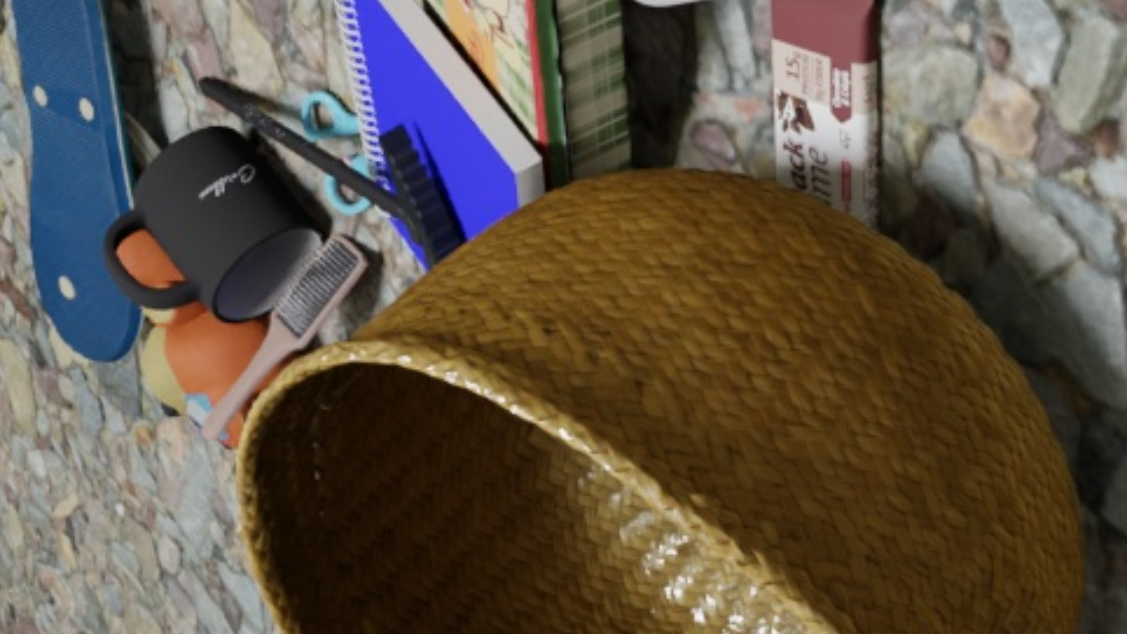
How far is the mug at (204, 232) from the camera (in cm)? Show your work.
Edge pixels: (262, 144), (141, 306)
Actual span parallel to the image plane ~ 11.6 cm
Span in the image = sqrt((262 - 141)**2 + (306 - 144)**2) = 202 px
Focal length ~ 2150 px
Distance = focal length * actual span / span in the image = 2150 * 11.6 / 202 = 123.5 cm
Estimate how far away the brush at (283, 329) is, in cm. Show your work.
Edge pixels: (354, 240), (208, 438)
Actual span parallel to the image plane ~ 13.7 cm
Span in the image = sqrt((354 - 208)**2 + (438 - 240)**2) = 246 px
Distance = focal length * actual span / span in the image = 2150 * 13.7 / 246 = 119.7 cm
